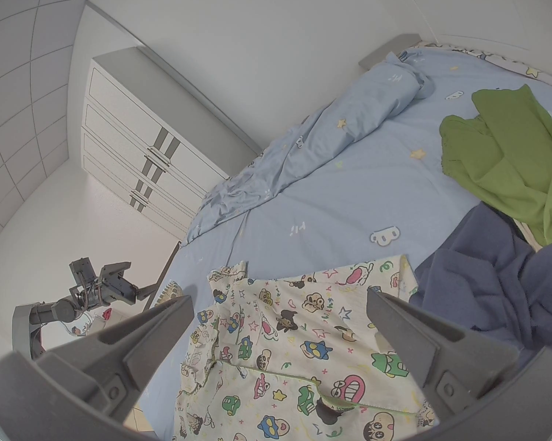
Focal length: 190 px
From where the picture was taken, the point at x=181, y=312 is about 0.081 metres away.
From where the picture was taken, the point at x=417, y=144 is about 0.337 metres away.
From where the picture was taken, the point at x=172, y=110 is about 1.212 metres away.
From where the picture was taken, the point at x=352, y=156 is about 0.495 metres away.
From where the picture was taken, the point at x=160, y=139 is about 1.259 metres away.
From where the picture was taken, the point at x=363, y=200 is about 0.380 metres away.
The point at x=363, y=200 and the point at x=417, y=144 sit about 0.180 metres from each other.
